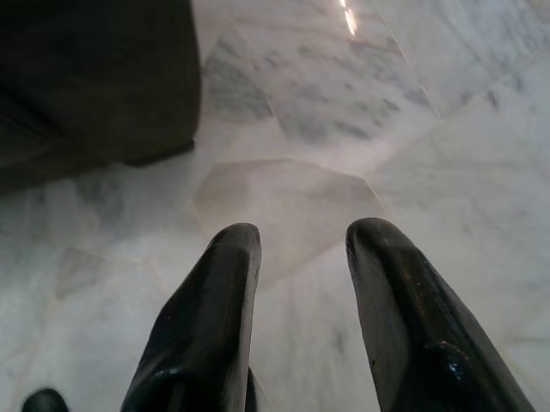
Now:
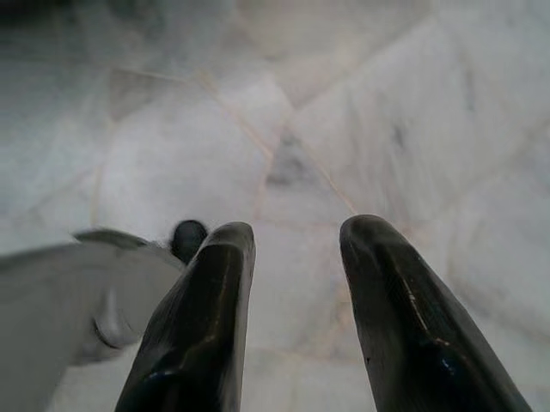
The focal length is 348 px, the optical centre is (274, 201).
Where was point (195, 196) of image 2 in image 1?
[119, 387]
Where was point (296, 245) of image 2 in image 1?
out of view
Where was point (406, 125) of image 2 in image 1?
[347, 328]
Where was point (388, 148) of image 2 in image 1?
[325, 352]
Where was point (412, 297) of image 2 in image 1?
on the gripper
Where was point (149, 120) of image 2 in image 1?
[90, 302]
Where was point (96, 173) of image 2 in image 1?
[26, 353]
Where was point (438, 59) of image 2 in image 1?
hidden
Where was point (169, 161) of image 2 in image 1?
[101, 347]
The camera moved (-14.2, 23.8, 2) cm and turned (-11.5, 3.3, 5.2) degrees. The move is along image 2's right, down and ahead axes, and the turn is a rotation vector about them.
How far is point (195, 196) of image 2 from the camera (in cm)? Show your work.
In image 1: (119, 387)
Lens distortion: small
Without the rotation = (119, 387) rotated by (11.5, -3.3, -5.2) degrees = (122, 321)
Shift in y = 321 - 196 = 125 px
Pixels from centre = 321 - 201 = 120 px
Depth = (focal length × move down - pixels from centre × move ahead) / shift = (348 × 23.8 - 120 × 2) / 125 = (8282.4 - 240) / 125 = 8042.4 / 125 = 64.3 cm
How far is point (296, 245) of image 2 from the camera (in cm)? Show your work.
In image 1: out of view, so can't triangulate
Depth ≈ 64.3 cm
